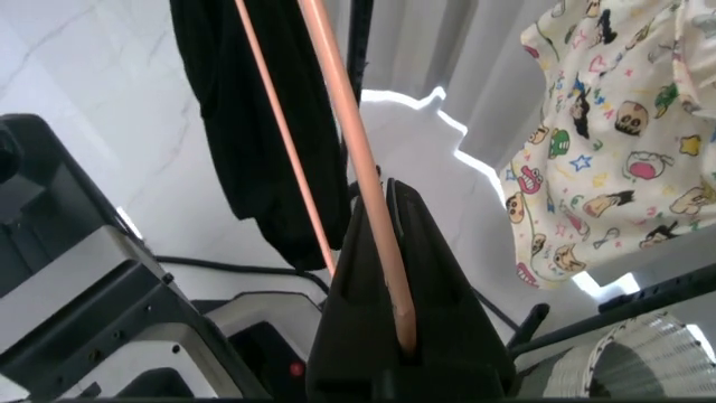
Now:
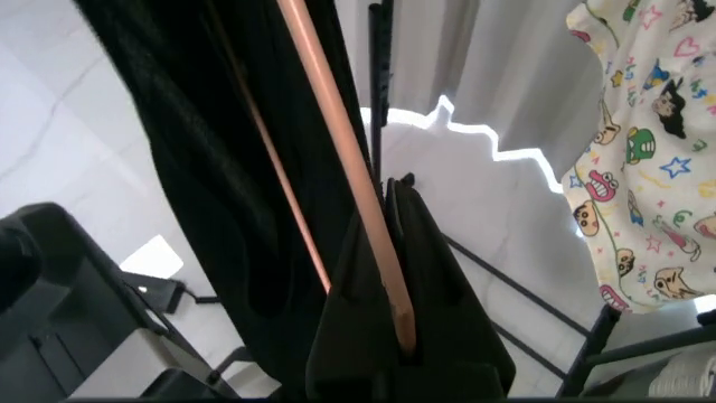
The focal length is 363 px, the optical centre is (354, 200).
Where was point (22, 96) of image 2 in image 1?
out of view
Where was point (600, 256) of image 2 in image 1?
[521, 240]
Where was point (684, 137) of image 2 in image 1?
[588, 137]
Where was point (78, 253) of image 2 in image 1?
[56, 160]
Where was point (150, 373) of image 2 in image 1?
[112, 261]
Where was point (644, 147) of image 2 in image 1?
[561, 145]
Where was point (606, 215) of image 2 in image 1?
[531, 206]
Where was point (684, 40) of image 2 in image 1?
[596, 58]
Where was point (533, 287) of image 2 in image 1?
[474, 282]
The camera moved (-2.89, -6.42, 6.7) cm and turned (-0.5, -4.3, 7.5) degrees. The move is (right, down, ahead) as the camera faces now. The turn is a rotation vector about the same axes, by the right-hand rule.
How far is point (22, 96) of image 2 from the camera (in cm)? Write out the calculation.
Match in image 1: out of view, so can't triangulate
Depth by eye ≈ 167.7 cm
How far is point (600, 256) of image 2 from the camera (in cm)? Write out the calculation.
Match in image 1: (521, 240)
Lens distortion: small
With the camera's turn undone = (521, 240) rotated by (0.5, 4.3, -7.5) degrees = (559, 213)
Parallax in y = 213 - 256 = -43 px
Pixels from centre = 213 - 200 = 13 px
Depth = (focal length × move down - pixels from centre × move ahead) / parallax = (363 × (-6.42) - 13 × 6.7) / (-43) = (-2330.46 - 87.1) / (-43) = -2417.56 / (-43) = 56.2 cm
